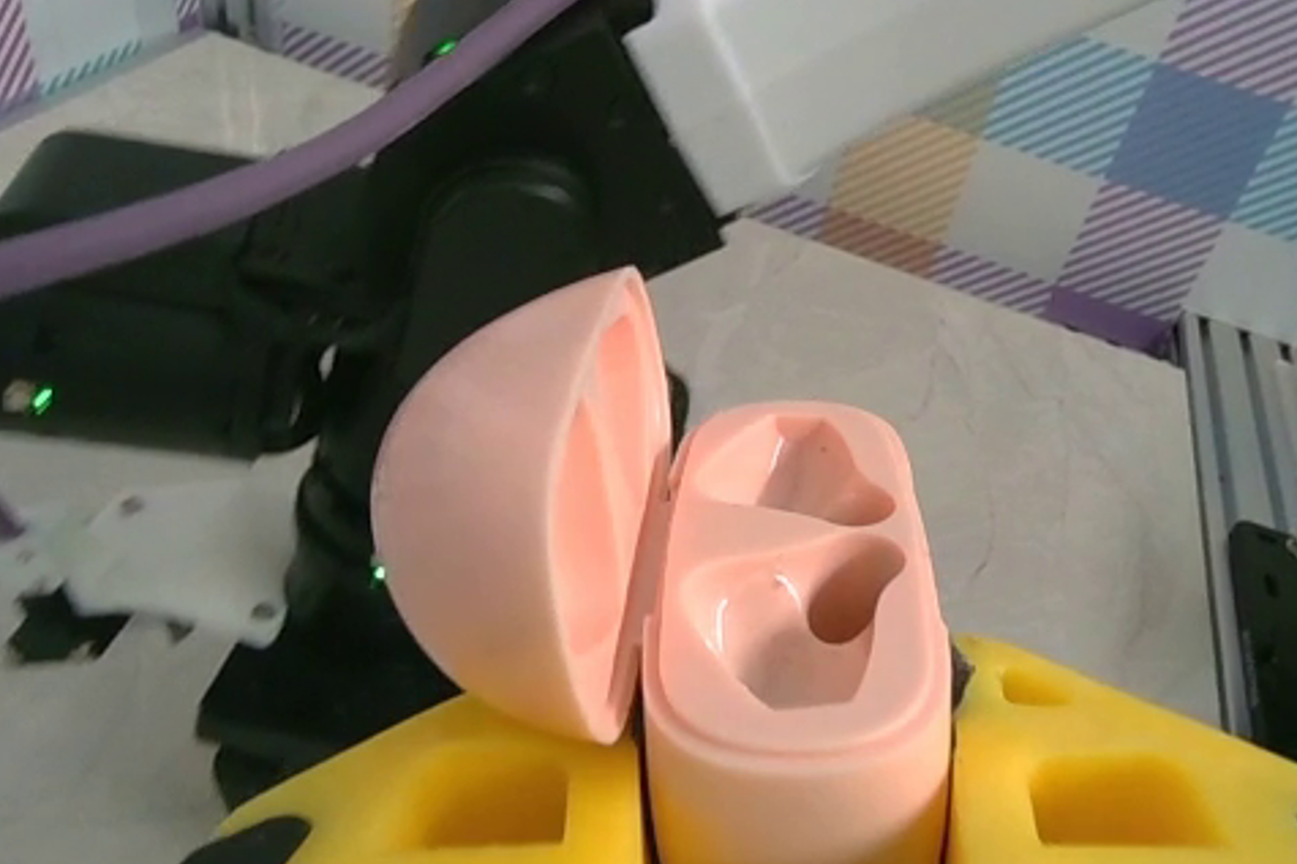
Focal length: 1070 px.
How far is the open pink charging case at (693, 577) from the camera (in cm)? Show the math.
Physical span ≈ 4.5 cm
Endpoints: (467, 339), (942, 838)
Span in pixels = √((942 − 467)² + (838 − 339)²) = 689 px
Distance = focal length × physical span / span in pixels = 1070 × 4.5 / 689 = 7.0 cm
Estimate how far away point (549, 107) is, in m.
0.20
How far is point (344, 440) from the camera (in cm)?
25.8
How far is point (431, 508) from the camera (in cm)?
6.4
